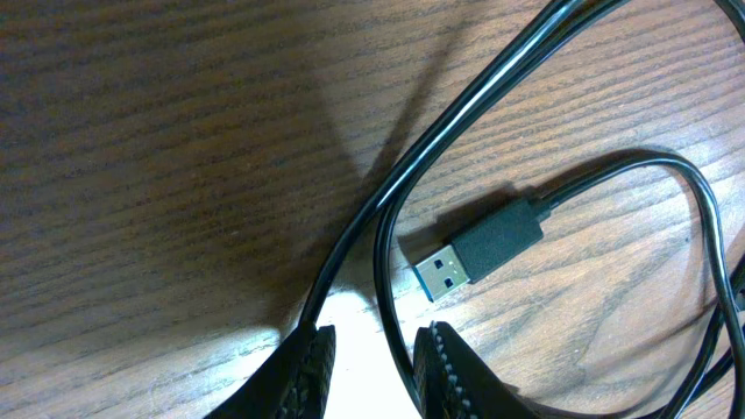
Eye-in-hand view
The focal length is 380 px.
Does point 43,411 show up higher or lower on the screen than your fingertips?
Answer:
Lower.
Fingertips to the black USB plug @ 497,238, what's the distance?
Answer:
4.7 cm.
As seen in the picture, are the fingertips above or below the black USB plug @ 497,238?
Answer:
Below.
